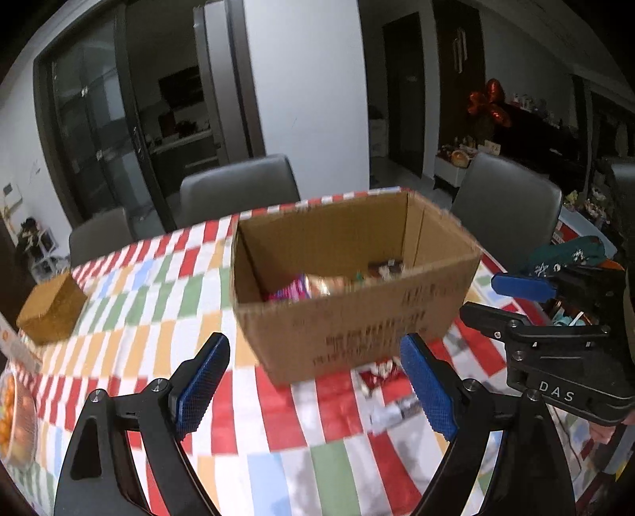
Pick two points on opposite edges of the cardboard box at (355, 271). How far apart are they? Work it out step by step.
True size ~ 19.1 cm
Edge pixels: (341, 201), (374, 360)
Apparent size = sqrt((374 - 341)**2 + (360 - 201)**2) = 162 px
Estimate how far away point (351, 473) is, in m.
0.18
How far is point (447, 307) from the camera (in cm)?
22.9
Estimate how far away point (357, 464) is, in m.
0.19
